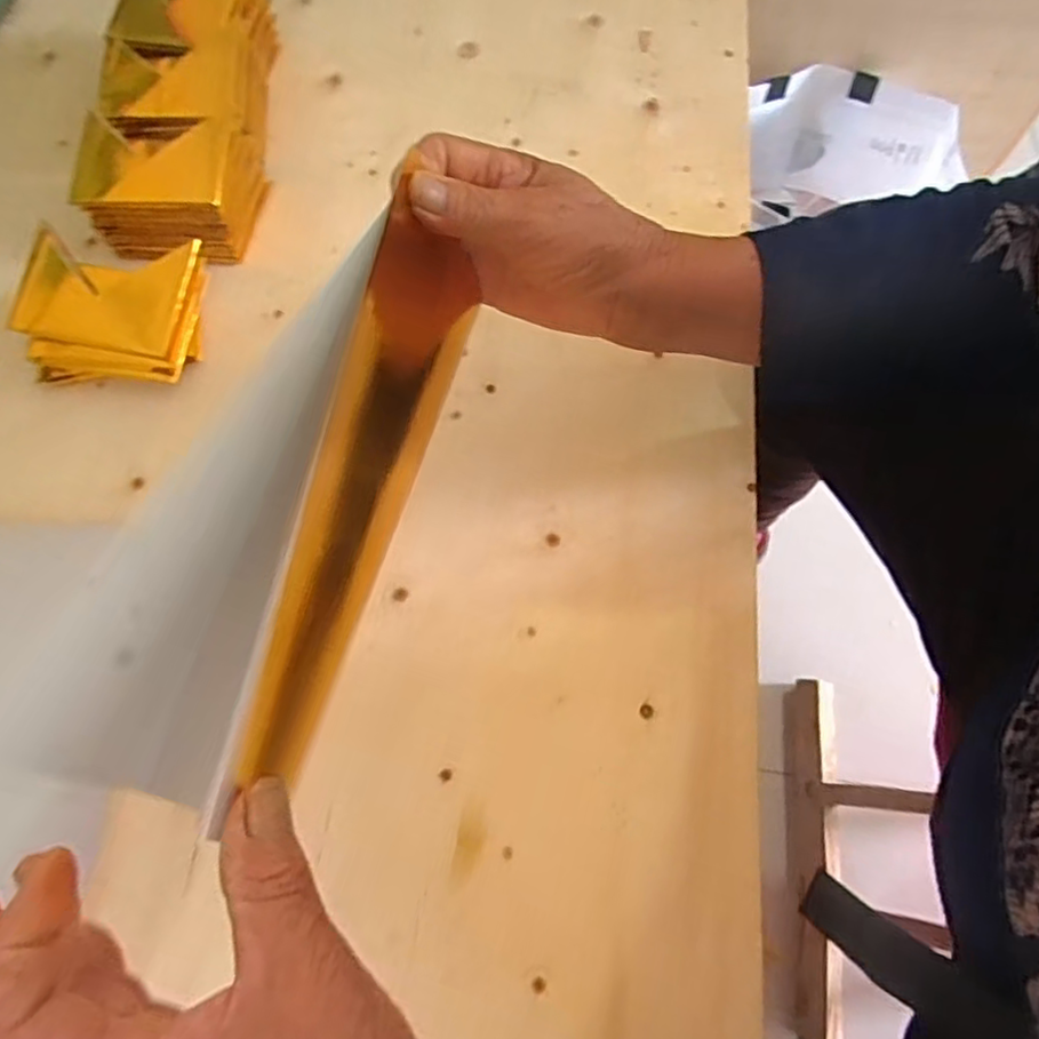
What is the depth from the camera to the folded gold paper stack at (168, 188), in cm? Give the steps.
Edge pixels: (70, 192), (268, 192)
Actual size parallel to the image plane ≈ 13.6 cm
Size in the image = 268 − 70 = 198 px
Focal length ≈ 700 px
Depth = focal length × actual size / size in the image = 700 × 13.6 / 198 = 48.1 cm
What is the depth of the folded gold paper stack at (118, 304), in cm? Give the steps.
Edge pixels: (12, 306), (202, 306)
Actual size parallel to the image plane ≈ 11.9 cm
Size in the image = 202 − 12 = 190 px
Depth = focal length × actual size / size in the image = 700 × 11.9 / 190 = 43.8 cm
